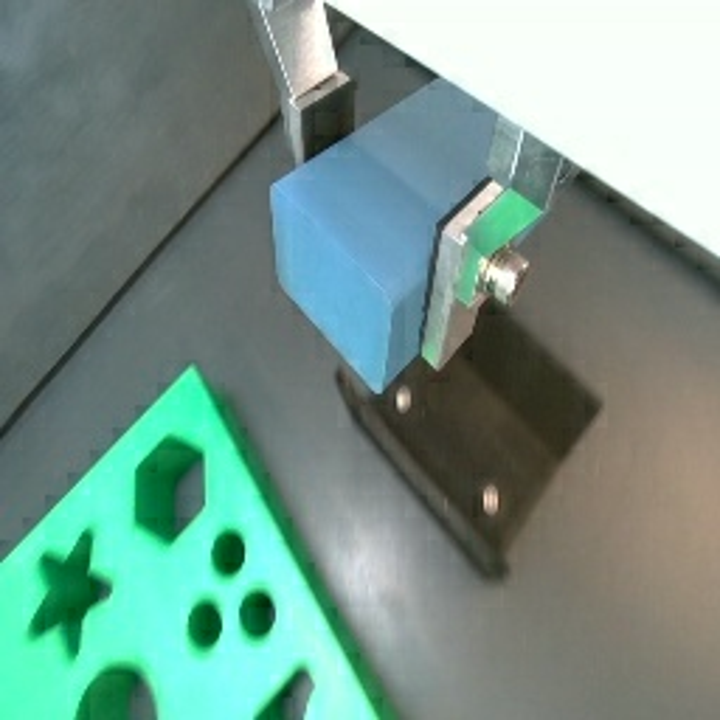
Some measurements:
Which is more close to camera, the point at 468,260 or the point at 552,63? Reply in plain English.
Closer: the point at 552,63
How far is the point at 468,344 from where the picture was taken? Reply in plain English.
I'd say 30.6 cm.
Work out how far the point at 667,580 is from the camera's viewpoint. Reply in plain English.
Depth: 26.3 cm.
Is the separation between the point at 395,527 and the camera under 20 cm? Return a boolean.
false
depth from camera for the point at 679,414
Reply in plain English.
It's 28.6 cm away.
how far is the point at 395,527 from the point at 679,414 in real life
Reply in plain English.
About 19.5 cm.
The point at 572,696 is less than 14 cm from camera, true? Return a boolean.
false
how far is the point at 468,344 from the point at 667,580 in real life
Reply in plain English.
They're about 16.0 cm apart.
